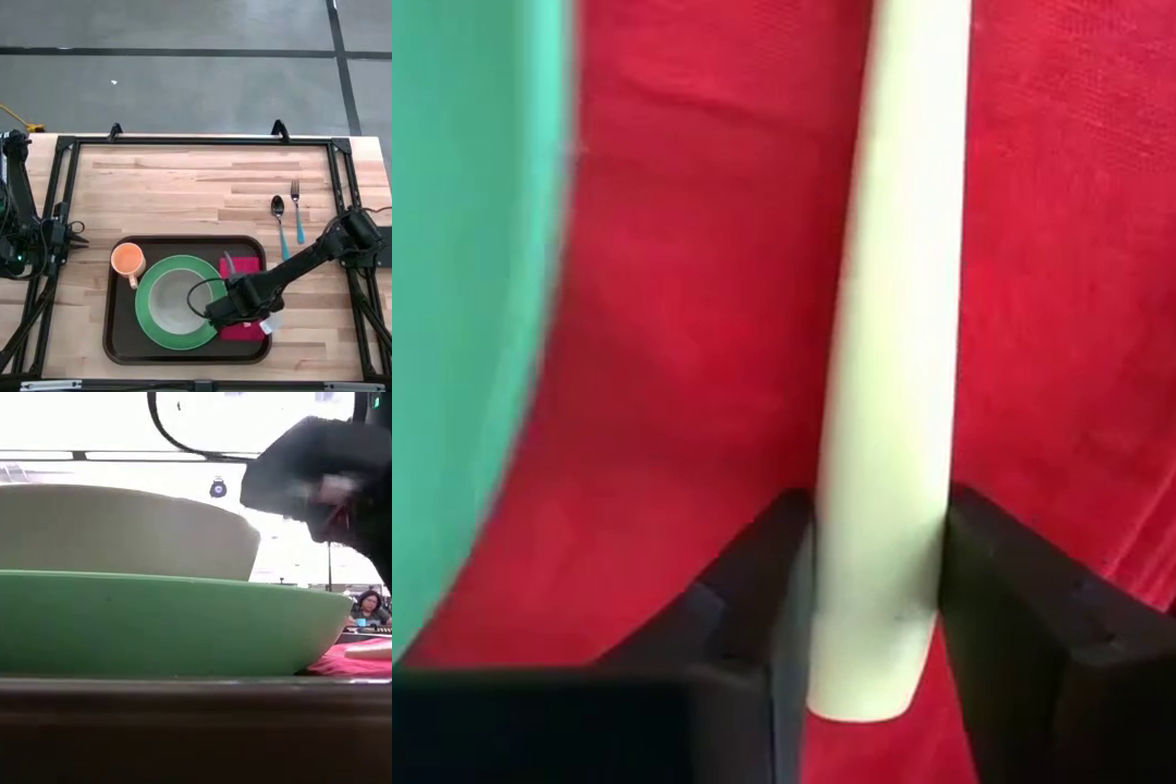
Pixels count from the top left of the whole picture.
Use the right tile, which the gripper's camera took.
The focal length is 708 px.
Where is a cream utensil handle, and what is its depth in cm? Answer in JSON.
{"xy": [888, 286], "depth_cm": 9.2}
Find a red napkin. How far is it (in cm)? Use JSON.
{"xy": [1072, 262], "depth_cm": 10.1}
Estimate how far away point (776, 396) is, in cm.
11.2
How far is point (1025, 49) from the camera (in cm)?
9.1
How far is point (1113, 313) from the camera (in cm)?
10.4
